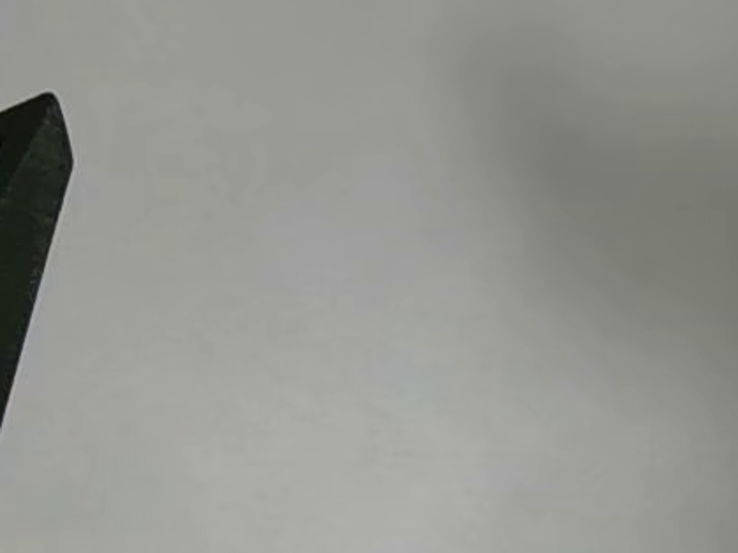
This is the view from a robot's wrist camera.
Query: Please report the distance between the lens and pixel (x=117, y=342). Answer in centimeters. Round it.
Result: 29 centimeters.
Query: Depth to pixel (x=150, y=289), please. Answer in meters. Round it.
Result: 0.28 meters.
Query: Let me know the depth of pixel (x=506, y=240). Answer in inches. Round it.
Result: 10 inches.
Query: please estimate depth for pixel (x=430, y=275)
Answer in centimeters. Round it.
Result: 27 centimeters.
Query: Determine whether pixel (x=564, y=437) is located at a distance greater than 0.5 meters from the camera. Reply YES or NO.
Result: NO.
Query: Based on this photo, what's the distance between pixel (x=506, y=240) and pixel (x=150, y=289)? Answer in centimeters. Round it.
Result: 9 centimeters.
